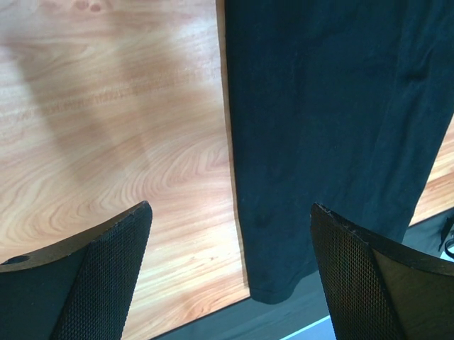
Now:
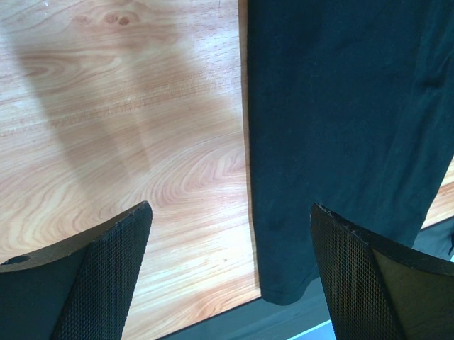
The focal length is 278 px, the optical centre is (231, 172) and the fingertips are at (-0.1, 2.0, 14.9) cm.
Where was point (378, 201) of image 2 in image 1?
[366, 196]
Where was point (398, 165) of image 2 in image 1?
[384, 160]
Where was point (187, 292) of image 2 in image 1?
[173, 293]
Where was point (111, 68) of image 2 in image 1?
[85, 57]
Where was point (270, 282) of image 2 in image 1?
[259, 281]
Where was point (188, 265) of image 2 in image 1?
[173, 264]
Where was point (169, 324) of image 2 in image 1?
[156, 326]
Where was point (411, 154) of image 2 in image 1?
[397, 148]
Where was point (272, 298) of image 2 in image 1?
[261, 297]
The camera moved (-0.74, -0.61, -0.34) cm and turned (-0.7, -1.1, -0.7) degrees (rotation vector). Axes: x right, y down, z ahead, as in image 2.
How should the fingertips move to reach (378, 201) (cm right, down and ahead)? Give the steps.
Same point in image 1: (366, 196)
Lens distortion: small
Without the rotation = (366, 196) rotated by (0.7, 1.1, 0.7) degrees = (372, 194)
Shift in y = 194 - 201 = -7 px, too small to triangulate
Depth by eye ~ 25.5 cm
Right of the camera = (x - centre x) * depth / focal length = (378 - 231) * 25.5 / 278 = 13.5 cm
Down from the camera = (y - centre y) * depth / focal length = (201 - 172) * 25.5 / 278 = 2.7 cm
From the fingertips = (right, down, depth) - fingertips = (13.5, 2.7, 25.5) - (-0.1, 2.0, 14.9) = (13.6, 0.7, 10.6) cm
Between the fingers? no
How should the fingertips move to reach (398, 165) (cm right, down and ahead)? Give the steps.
Same point in image 1: (384, 160)
Lens distortion: small
Without the rotation = (384, 160) rotated by (0.7, 1.1, 0.7) degrees = (391, 158)
Shift in x = 391 - 398 = -7 px, too small to triangulate
Depth by eye ~ 23.8 cm
Right of the camera = (x - centre x) * depth / focal length = (398 - 231) * 23.8 / 278 = 14.3 cm
Down from the camera = (y - centre y) * depth / focal length = (165 - 172) * 23.8 / 278 = -0.6 cm
From the fingertips = (right, down, depth) - fingertips = (14.3, -0.6, 23.8) - (-0.1, 2.0, 14.9) = (14.4, -2.6, 8.9) cm
Between the fingers? no
